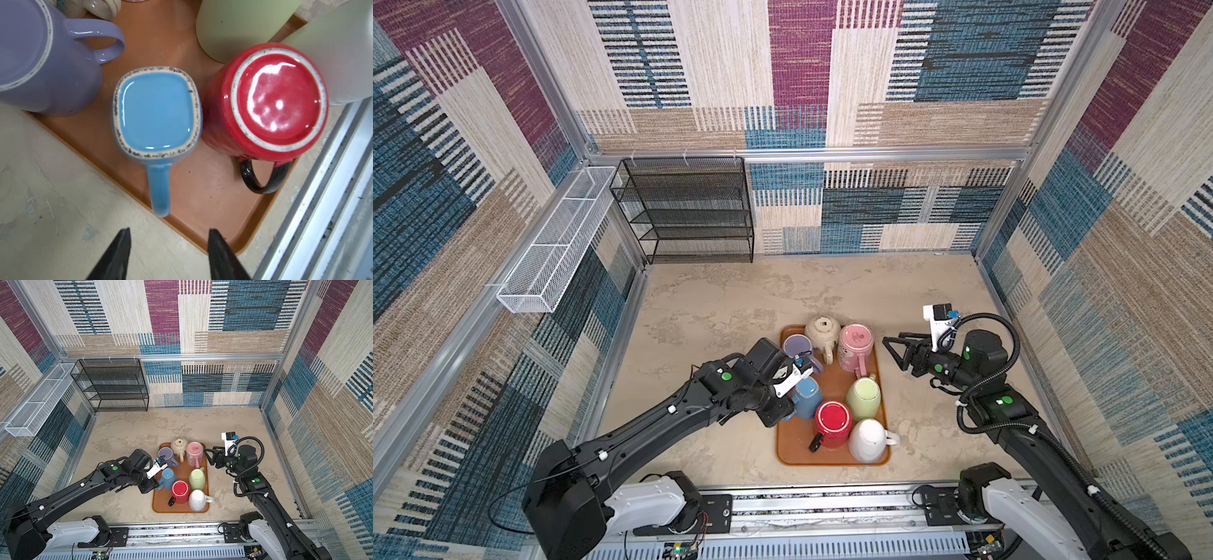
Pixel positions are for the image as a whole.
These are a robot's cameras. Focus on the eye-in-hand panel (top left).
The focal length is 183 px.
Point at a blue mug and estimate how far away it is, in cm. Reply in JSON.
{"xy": [157, 113], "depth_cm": 10.5}
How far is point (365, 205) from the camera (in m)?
0.22
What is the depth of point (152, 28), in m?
0.22
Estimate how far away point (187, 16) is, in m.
0.22
